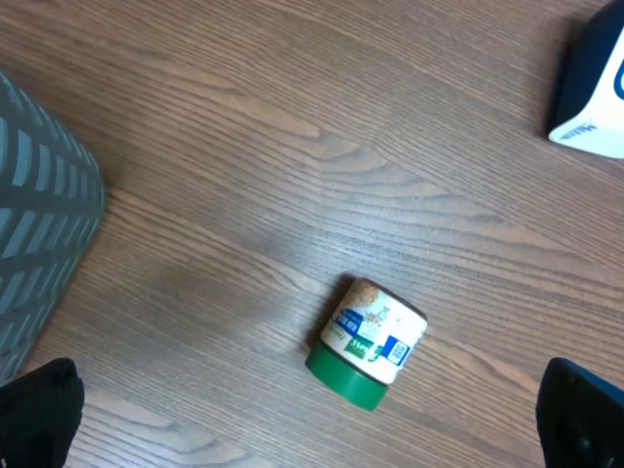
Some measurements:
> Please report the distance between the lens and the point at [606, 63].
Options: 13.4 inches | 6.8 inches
13.4 inches
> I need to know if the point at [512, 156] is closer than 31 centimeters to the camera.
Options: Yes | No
No
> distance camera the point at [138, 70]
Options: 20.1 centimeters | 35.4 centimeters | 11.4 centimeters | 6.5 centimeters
35.4 centimeters
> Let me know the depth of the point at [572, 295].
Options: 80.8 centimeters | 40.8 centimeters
40.8 centimeters
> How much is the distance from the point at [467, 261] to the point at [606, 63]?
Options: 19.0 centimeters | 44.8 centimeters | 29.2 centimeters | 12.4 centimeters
19.0 centimeters
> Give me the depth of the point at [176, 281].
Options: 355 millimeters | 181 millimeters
355 millimeters
